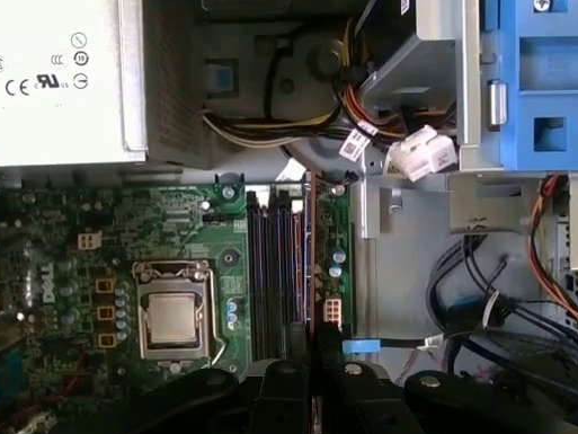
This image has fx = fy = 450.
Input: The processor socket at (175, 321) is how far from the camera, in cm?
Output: 29.3 centimetres
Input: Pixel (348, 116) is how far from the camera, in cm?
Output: 26.2 centimetres
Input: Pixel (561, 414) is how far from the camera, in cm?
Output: 28.4 centimetres
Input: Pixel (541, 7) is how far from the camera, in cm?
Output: 14.2 centimetres
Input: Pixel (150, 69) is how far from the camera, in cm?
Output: 15.4 centimetres
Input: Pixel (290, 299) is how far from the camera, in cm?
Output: 29.4 centimetres
